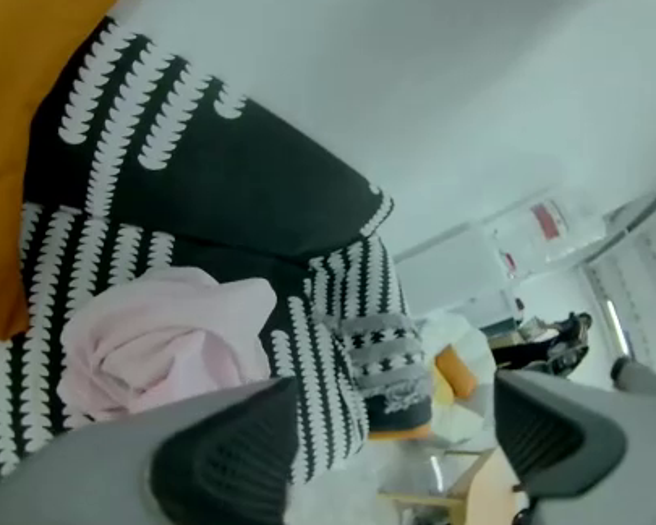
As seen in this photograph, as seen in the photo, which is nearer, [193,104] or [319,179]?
[193,104]

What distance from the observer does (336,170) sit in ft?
1.88

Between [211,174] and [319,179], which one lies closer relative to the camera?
[211,174]

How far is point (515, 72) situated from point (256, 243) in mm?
773

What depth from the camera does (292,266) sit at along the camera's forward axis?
2.472 ft

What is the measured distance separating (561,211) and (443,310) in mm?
690

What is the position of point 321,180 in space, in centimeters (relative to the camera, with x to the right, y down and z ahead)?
(-1.9, -19.5, 57.6)

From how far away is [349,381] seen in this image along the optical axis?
26.06 inches

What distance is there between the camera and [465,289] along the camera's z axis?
939mm

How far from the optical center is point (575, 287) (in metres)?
4.05

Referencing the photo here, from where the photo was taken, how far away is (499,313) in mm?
1651

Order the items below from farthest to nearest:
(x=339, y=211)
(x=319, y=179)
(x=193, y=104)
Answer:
(x=339, y=211), (x=319, y=179), (x=193, y=104)

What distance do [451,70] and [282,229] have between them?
54.1cm

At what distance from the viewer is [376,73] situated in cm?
40.1

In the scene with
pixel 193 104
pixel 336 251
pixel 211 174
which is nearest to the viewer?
pixel 193 104

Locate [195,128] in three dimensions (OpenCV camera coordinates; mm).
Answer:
(-235, -223, 383)

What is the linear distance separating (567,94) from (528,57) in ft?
0.75

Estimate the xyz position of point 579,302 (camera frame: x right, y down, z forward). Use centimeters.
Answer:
(599.0, 101.6, 395.4)

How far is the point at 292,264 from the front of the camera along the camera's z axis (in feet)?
2.48

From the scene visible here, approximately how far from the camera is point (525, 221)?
2.671 feet

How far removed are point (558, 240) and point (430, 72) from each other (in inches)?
33.83

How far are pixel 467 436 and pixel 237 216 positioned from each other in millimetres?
1795
